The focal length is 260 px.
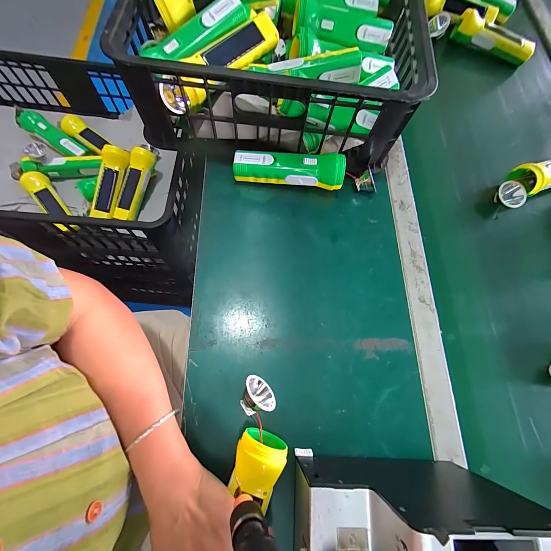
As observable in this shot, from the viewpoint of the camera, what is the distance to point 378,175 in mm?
434

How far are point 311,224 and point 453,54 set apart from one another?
578 millimetres

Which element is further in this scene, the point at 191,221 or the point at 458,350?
the point at 191,221

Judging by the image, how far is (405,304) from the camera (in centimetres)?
37.2

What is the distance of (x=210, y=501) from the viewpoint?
0.800ft

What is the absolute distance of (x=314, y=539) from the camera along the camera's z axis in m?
0.213

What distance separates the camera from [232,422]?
1.008 ft

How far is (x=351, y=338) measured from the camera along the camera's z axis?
34.8 cm

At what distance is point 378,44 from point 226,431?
654mm

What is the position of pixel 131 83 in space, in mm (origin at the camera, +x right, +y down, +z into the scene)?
(-180, -239, 329)

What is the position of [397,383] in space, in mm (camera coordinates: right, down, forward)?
(155, 137, 336)

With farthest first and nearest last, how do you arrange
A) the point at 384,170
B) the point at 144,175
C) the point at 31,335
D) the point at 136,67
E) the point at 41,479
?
the point at 144,175, the point at 384,170, the point at 136,67, the point at 31,335, the point at 41,479

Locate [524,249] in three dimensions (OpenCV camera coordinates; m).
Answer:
(0.658, -0.068, 0.699)

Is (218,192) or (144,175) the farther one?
(144,175)

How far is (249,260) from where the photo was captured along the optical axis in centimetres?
38.3

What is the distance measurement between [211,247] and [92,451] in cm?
25.4

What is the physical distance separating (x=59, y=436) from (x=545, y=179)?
2.278 feet

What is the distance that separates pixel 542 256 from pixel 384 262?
2.099ft

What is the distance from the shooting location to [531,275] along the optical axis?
2.560 feet

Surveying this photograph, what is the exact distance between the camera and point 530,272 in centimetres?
76.9

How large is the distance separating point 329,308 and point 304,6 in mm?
492

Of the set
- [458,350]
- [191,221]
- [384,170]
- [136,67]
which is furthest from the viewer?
[191,221]

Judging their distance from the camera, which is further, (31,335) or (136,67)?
(136,67)
